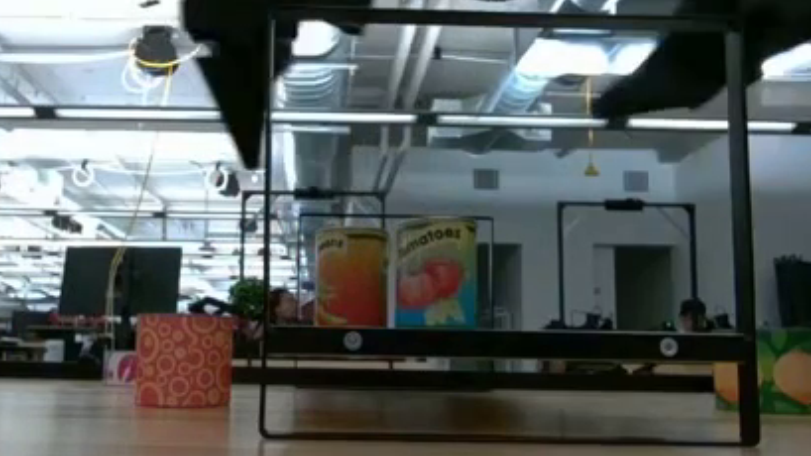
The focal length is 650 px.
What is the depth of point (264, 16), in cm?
32.3
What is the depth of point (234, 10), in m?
0.322
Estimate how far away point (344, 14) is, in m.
0.390
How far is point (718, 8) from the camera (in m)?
0.391
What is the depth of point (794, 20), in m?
0.320
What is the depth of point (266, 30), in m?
0.325
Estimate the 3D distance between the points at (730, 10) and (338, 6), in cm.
22.3
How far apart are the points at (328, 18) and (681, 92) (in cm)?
22.5
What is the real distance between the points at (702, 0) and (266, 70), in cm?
29.2
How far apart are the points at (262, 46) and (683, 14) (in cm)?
25.3
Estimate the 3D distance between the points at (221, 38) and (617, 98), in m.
0.260
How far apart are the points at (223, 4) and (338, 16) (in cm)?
10.4
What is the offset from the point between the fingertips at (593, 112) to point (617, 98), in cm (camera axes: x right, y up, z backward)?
0.9, 0.5, 1.4
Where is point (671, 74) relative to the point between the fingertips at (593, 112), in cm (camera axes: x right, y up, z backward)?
3.6, 1.6, 2.9
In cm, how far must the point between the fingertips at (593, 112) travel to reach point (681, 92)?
5.2
